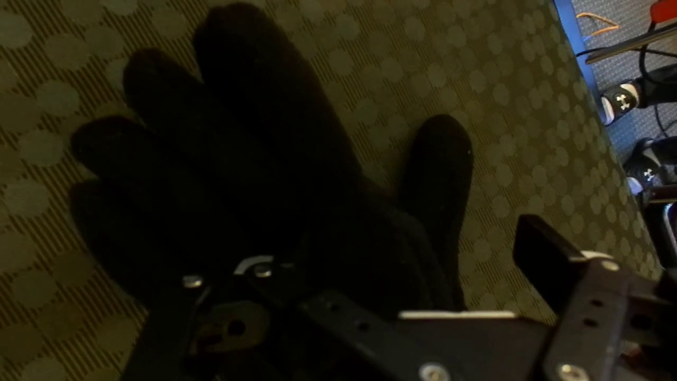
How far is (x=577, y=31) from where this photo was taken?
3.949 ft

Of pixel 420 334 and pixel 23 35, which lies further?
pixel 23 35

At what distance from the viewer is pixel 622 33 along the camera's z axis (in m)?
1.431

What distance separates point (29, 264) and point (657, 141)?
1826 mm

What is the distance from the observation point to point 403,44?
0.725 feet

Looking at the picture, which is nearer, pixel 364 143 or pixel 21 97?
pixel 21 97

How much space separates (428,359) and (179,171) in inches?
4.02

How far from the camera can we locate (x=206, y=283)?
0.348 feet

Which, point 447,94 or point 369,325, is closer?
point 369,325

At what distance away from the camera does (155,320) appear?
0.303 ft

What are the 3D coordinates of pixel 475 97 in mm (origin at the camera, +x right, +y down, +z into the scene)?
(83, -58, 240)

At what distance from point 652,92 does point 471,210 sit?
1539mm

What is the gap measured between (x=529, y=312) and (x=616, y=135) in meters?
1.462

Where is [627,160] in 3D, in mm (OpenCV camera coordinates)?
(1043, -113, 1416)

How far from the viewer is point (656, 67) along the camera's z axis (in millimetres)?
1363

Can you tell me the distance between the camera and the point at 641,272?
0.301m

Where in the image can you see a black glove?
[253,106]

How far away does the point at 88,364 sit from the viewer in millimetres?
148
